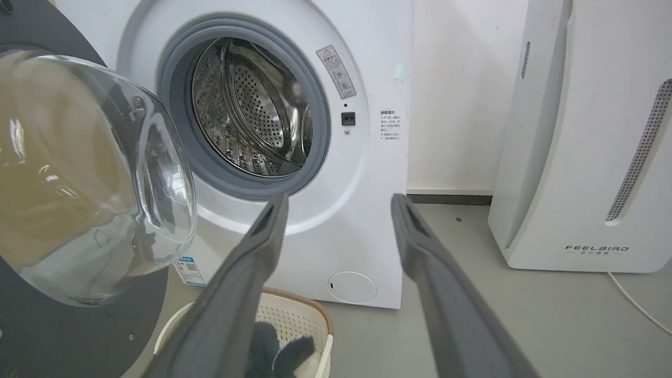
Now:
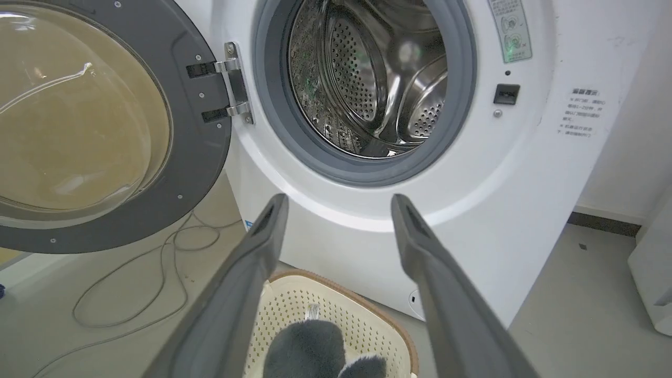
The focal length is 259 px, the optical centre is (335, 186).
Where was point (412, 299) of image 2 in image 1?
[331, 285]
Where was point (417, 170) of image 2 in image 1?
[308, 179]
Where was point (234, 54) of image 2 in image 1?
[142, 106]
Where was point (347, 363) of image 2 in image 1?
[281, 348]
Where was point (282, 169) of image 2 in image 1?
[201, 197]
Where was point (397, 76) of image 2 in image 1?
[294, 108]
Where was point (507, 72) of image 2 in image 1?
[345, 105]
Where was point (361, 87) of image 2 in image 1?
[267, 119]
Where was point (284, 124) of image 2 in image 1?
[196, 158]
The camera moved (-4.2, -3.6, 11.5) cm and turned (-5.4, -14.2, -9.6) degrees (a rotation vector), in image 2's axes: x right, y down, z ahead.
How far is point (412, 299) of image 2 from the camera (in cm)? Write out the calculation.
Same point in image 1: (331, 285)
Lens distortion: small
Without the rotation = (331, 285) rotated by (5.4, 14.2, 9.6) degrees = (381, 263)
Parallax in y = 263 - 299 = -36 px
Pixels from centre = 263 - 186 = 77 px
Depth = (focal length × move down - pixels from centre × move ahead) / parallax = (259 × (-3.6) - 77 × 11.5) / (-36) = (-932.4 - 885.5) / (-36) = -1817.9 / (-36) = 50.5 cm
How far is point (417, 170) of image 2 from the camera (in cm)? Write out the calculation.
Same point in image 1: (308, 179)
Lens distortion: small
Without the rotation = (308, 179) rotated by (5.4, 14.2, 9.6) degrees = (376, 155)
Parallax in x = 376 - 417 = -41 px
Pixels from centre = 376 - 335 = 41 px
Depth = (focal length × move right - pixels from centre × move ahead) / parallax = (259 × (-4.2) - 41 × 11.5) / (-41) = (-1087.8 - 471.5) / (-41) = -1559.3 / (-41) = 38.0 cm
